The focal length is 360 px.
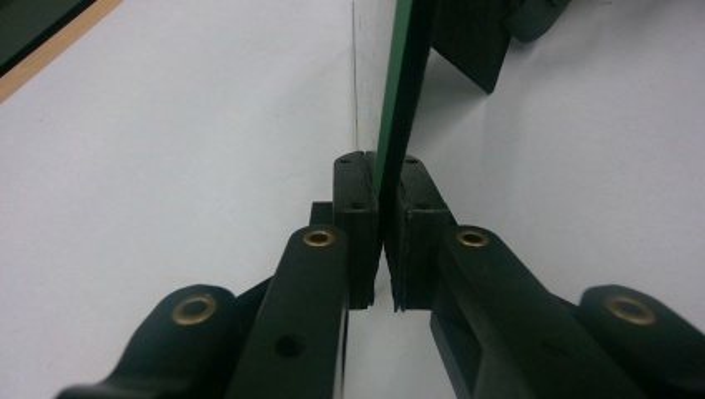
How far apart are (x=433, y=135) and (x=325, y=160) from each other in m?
0.056

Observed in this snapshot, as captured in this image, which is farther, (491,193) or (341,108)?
(341,108)

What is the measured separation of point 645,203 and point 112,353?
0.229 metres

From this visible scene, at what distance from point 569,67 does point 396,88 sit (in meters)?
0.157

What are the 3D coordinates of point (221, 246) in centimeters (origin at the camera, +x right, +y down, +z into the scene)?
(-6.2, 2.2, 17.2)

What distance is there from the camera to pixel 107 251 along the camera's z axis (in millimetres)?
185

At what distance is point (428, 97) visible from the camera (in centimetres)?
19.3

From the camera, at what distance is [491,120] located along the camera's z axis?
177 millimetres

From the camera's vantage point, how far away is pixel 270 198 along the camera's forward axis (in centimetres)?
18.0

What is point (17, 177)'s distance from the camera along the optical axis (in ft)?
0.760

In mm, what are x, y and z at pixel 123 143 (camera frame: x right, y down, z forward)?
(-144, -35, 226)

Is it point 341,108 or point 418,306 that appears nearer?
point 418,306

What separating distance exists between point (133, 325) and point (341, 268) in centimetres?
13.9

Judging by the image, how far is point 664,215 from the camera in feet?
0.450

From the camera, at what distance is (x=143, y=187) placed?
20.3 centimetres

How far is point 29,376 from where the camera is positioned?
0.157 metres

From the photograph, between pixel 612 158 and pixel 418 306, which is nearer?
pixel 418 306

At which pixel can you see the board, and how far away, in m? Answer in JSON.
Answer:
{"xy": [398, 107], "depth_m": 0.075}
